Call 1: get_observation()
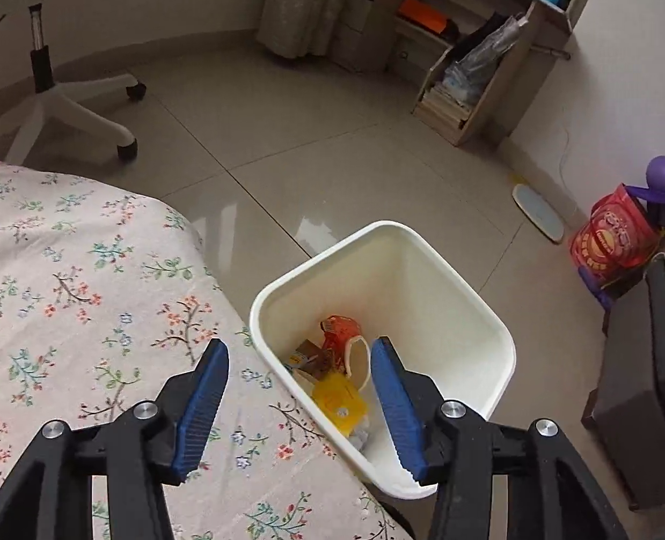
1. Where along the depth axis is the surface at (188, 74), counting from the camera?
0.935 metres
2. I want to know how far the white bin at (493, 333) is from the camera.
0.337 metres
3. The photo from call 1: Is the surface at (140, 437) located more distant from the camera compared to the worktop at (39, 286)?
No
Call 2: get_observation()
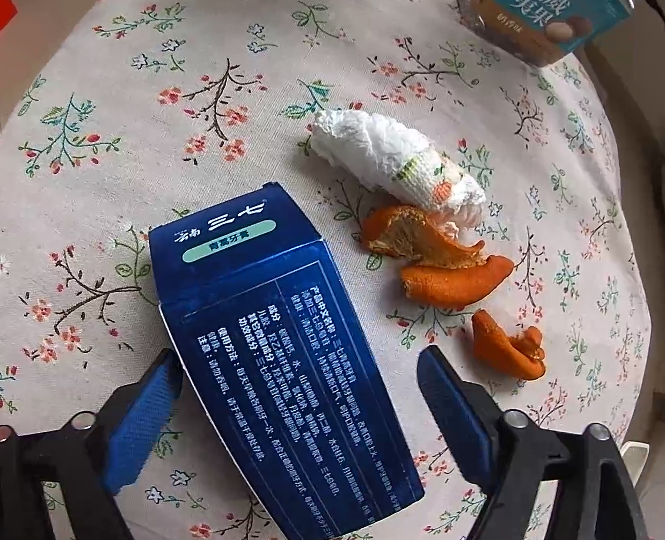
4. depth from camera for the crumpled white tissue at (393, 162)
0.124 metres
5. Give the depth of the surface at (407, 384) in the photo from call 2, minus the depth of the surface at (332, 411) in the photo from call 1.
-0.271 metres
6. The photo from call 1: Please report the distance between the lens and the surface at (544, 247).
0.996 metres
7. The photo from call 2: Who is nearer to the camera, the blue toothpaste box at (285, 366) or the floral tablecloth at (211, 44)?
The blue toothpaste box
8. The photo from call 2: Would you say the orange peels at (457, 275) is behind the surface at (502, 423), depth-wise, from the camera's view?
Yes
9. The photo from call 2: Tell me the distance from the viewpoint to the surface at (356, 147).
0.127 metres
